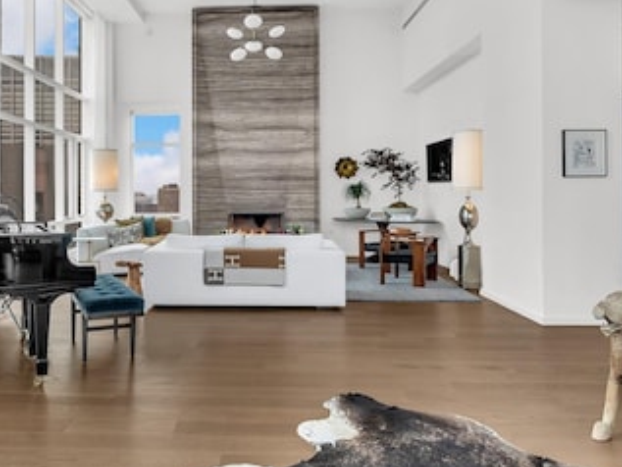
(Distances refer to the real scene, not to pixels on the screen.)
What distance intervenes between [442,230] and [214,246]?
4061mm

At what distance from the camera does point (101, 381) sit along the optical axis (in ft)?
11.2

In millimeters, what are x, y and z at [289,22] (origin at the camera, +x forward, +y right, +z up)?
(9242, -370, 3440)

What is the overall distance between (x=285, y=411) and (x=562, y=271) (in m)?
2.99

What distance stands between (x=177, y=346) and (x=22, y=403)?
132 cm

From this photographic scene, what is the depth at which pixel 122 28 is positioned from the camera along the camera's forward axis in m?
9.23

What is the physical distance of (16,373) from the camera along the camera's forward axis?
351cm

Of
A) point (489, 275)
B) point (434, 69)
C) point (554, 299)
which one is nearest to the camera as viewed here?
point (554, 299)

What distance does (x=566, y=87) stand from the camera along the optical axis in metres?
4.93

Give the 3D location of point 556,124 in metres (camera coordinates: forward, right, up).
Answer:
(4.94, 1.95, 0.90)

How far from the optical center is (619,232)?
505cm

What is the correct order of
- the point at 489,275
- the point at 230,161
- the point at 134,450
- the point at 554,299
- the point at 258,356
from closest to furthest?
the point at 134,450
the point at 258,356
the point at 554,299
the point at 489,275
the point at 230,161

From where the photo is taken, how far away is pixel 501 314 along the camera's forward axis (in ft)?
18.0

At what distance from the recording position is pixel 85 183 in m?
8.71

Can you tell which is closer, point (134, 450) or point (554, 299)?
point (134, 450)

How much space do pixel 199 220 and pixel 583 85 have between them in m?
6.11

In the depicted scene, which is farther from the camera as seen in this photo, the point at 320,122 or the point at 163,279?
the point at 320,122

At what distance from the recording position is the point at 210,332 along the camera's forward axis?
4.66 meters

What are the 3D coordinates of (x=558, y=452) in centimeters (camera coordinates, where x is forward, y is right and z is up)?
(274, 104, -93)

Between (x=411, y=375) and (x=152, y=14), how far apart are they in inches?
308

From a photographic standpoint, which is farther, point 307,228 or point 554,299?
point 307,228

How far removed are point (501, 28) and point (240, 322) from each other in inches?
144

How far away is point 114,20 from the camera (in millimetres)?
8950
